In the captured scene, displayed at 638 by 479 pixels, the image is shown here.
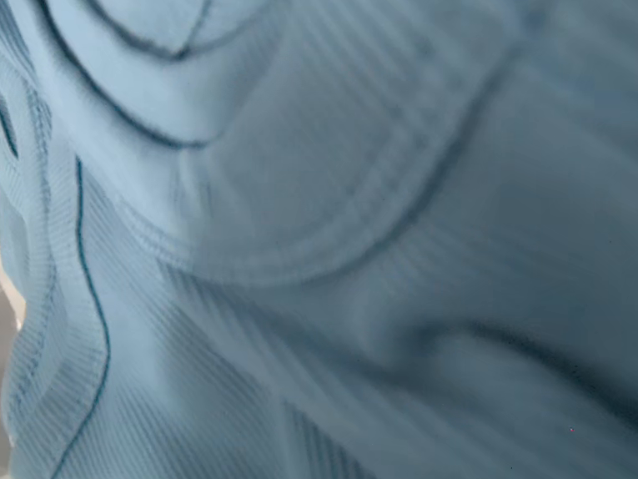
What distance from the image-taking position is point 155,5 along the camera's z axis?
8.7 centimetres

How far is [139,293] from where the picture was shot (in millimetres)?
123

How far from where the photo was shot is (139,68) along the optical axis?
3.72 inches

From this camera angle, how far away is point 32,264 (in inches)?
6.30

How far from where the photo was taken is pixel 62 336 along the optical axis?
149 millimetres

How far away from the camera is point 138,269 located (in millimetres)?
124

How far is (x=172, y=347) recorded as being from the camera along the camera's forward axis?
4.56 inches

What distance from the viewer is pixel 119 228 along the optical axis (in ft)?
0.42

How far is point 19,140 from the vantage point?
0.483 feet
